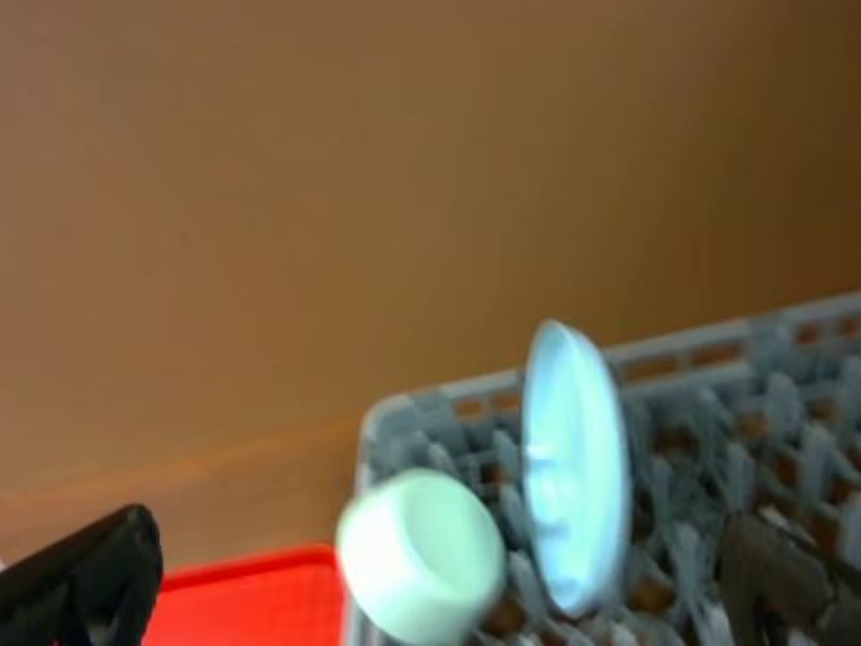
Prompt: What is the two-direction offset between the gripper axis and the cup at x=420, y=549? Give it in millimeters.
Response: left 12 mm / down 211 mm

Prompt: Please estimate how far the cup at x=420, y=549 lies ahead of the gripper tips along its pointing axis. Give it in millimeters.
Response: 200 mm

